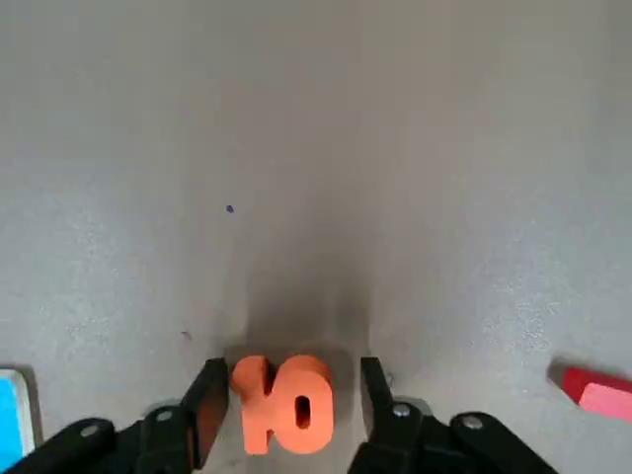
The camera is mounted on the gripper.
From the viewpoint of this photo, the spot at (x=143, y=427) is 10.1 cm away.
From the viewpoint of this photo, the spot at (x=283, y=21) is 13.6 cm away.
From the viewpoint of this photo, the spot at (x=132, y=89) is 14.2 cm away.
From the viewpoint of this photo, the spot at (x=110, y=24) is 13.8 cm away.
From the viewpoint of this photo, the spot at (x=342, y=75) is 13.8 cm away.
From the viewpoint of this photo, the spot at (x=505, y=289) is 15.0 cm away.
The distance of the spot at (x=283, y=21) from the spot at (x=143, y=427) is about 13.7 cm.
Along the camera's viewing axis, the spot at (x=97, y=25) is 13.8 cm out.
